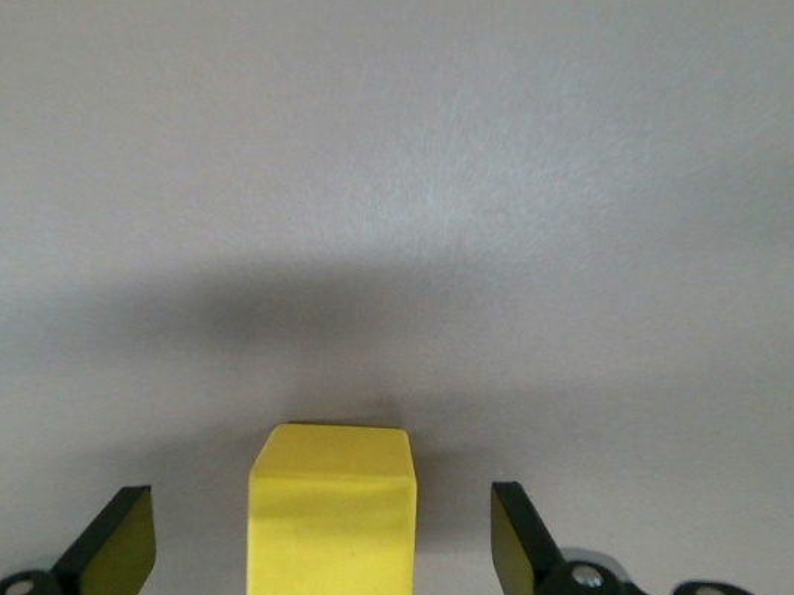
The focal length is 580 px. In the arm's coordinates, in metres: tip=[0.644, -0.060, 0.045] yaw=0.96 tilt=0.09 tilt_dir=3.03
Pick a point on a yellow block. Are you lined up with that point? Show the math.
Yellow block: at (329, 527)
Where the gripper would land: (322, 494)
Error right in the picture ≈ 0.002 m
Error up in the picture ≈ -0.008 m
Picture right, in the arm's axes = (cos(yaw), sin(yaw)) = (cos(0.96), sin(0.96)) = (0.574, 0.819)
Picture up, in the arm's axes = (-sin(yaw), cos(yaw)) = (-0.819, 0.574)
Move = error right · picture right + error up · picture up = 0.002 · (0.574, 0.819) + (-0.008) · (-0.819, 0.574) = (0.008, -0.003) m
Goal = tip + move = (0.644, -0.060) + (0.008, -0.003) = (0.652, -0.063) m
Distance to move = √(0.008² + (-0.003)²) = 0.009 m
Lined up (within 0.02 m)? 0.009 < 0.02, so yes
